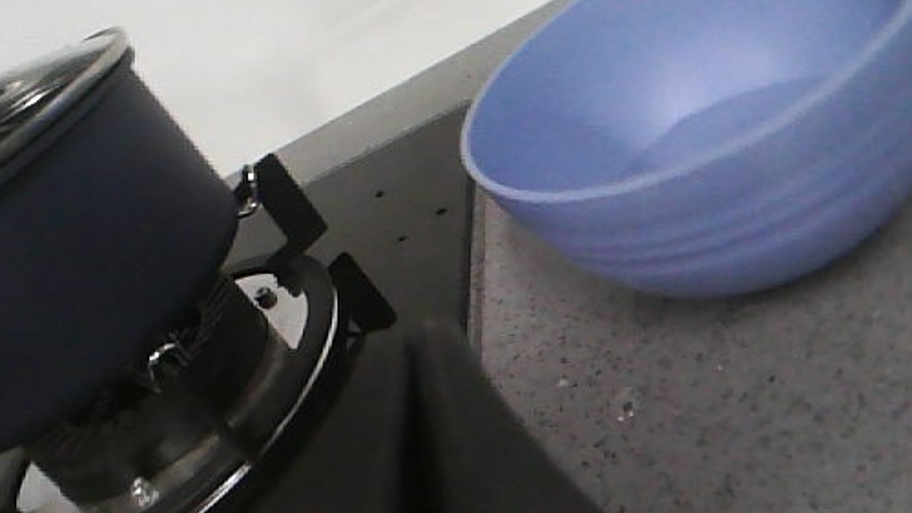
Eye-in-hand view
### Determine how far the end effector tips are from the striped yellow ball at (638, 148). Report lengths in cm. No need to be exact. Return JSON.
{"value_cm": null}

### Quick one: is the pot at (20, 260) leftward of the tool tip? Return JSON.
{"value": true}

